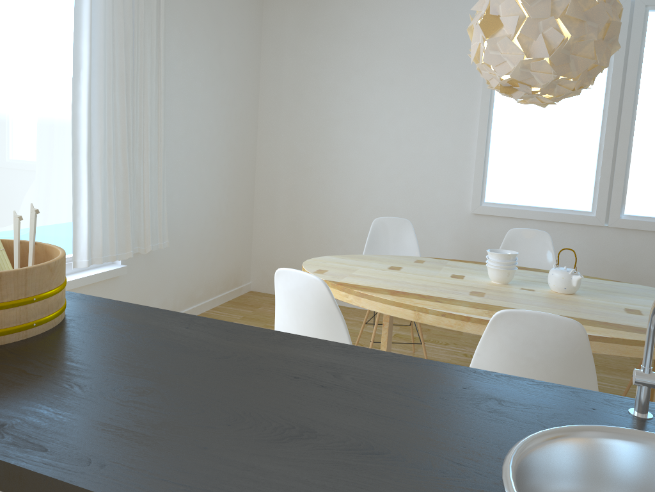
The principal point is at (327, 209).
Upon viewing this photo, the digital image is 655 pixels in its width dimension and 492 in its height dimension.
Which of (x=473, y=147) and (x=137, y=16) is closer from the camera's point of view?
(x=137, y=16)

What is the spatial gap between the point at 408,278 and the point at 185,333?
1743 mm

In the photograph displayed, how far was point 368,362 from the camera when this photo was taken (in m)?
1.07

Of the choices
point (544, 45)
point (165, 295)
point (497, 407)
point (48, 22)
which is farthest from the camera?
point (165, 295)

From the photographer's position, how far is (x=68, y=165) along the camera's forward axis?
3.13 meters

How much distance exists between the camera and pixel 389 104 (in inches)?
178

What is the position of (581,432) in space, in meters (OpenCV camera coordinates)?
(0.38, 0.33, 0.85)

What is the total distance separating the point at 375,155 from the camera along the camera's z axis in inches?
181

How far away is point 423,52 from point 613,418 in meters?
3.83

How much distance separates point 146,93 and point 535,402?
3049 millimetres

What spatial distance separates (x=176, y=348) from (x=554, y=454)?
2.22ft

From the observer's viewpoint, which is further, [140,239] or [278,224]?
[278,224]

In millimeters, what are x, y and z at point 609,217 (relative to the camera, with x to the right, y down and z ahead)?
(1993, 51, 4004)

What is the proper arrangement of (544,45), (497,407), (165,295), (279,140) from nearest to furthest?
1. (497,407)
2. (544,45)
3. (165,295)
4. (279,140)

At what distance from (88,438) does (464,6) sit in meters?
4.18

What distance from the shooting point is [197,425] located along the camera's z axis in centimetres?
80

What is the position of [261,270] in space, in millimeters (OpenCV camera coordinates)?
(-586, 540, 5063)

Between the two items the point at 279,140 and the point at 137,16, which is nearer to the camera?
the point at 137,16

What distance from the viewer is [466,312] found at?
224cm

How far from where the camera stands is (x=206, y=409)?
0.85 metres

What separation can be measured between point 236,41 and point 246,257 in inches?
72.0

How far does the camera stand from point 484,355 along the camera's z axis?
1.80 m

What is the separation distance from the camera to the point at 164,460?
71 cm
